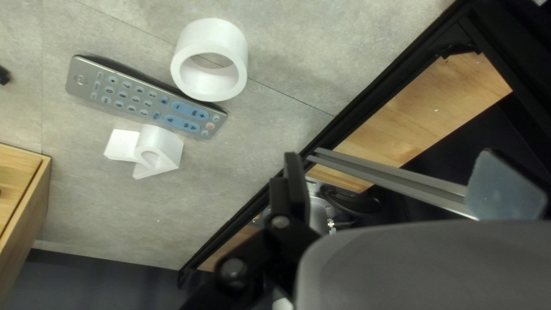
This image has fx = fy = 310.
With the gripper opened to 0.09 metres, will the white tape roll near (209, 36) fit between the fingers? yep
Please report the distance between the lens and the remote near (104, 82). approximately 0.289 metres
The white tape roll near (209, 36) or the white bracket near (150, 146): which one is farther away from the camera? the white bracket
